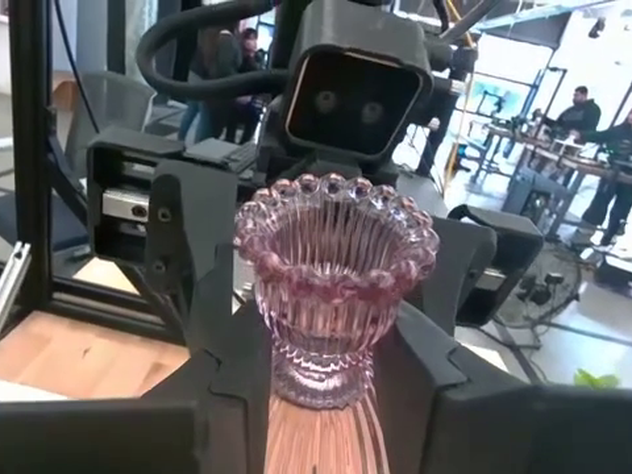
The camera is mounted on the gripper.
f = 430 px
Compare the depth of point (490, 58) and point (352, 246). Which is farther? Point (490, 58)
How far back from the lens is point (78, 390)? About 480 mm
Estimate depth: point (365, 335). About 87 mm
